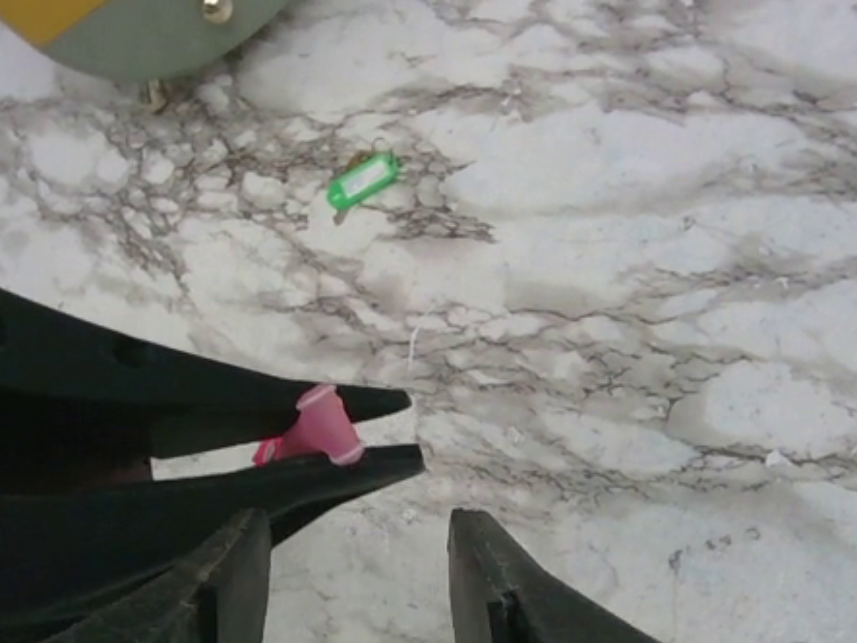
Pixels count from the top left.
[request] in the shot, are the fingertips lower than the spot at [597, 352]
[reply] yes
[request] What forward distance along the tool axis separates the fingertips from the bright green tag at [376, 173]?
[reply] 34.0 centimetres
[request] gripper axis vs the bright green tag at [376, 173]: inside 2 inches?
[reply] no
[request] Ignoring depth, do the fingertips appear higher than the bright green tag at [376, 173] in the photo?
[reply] no
